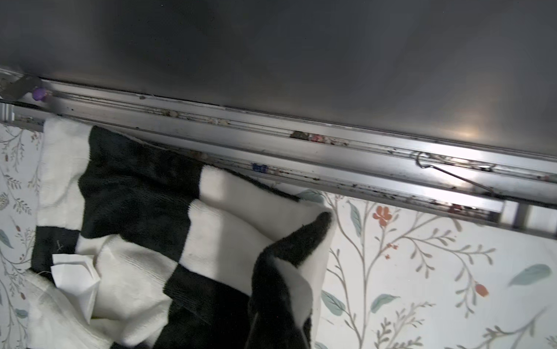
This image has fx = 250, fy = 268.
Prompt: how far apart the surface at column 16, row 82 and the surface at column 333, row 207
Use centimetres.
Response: 42.4 centimetres

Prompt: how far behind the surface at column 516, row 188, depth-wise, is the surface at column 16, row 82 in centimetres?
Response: 9.5 centimetres

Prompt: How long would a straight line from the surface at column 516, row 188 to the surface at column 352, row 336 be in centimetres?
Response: 20.3 centimetres

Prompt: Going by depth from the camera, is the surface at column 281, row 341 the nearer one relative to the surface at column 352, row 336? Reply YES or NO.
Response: YES

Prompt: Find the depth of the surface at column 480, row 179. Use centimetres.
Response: 23.8 centimetres

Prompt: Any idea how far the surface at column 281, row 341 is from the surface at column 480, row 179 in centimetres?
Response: 26.0 centimetres

